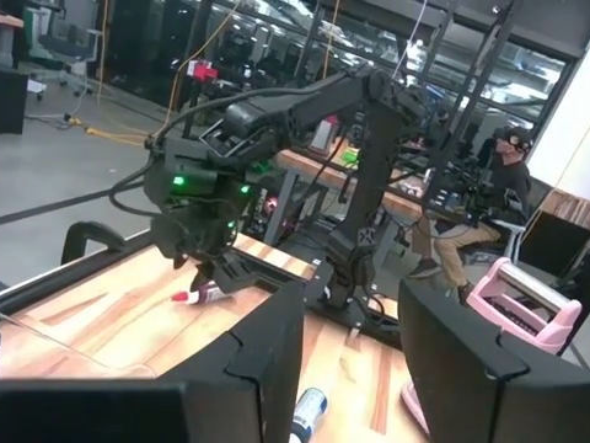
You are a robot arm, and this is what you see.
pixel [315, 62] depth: 170.6in
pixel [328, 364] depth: 24.5in
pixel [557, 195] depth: 144.5in
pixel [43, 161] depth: 125.8in
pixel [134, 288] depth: 25.3in
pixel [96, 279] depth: 24.9in
